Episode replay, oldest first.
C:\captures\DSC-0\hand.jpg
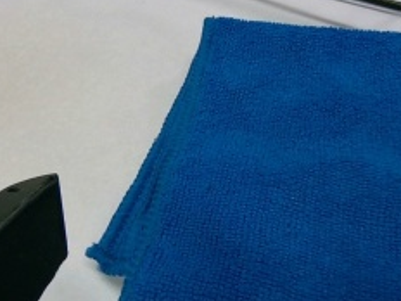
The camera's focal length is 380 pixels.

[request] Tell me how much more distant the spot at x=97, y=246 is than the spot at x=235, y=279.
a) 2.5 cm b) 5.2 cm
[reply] a) 2.5 cm
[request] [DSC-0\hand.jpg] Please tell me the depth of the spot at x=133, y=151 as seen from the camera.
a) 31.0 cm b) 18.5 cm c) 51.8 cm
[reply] b) 18.5 cm
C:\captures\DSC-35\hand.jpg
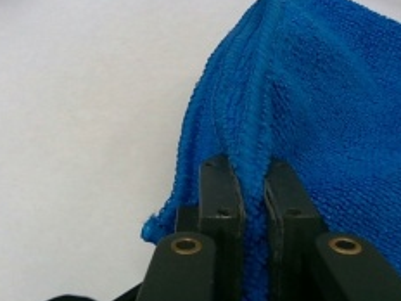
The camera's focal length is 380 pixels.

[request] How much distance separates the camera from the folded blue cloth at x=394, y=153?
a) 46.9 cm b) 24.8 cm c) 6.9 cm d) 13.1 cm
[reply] d) 13.1 cm
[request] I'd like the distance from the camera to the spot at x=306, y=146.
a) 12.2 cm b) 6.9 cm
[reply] a) 12.2 cm
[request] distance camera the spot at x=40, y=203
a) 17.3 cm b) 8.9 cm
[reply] a) 17.3 cm
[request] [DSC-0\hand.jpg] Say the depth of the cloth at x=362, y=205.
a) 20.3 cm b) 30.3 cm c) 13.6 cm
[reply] c) 13.6 cm
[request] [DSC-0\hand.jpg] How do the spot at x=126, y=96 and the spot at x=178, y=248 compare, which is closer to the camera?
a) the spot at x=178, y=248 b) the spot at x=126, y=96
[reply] a) the spot at x=178, y=248
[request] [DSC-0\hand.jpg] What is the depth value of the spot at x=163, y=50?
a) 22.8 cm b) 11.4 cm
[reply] a) 22.8 cm
